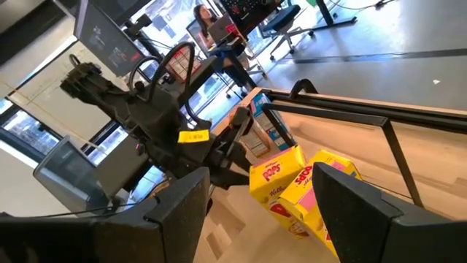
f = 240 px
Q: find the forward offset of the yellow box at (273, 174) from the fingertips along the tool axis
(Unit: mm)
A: 144 millimetres
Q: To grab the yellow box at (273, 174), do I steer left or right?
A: Right
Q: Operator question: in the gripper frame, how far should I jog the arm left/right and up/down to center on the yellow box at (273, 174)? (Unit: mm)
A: Right by 30 millimetres, down by 87 millimetres
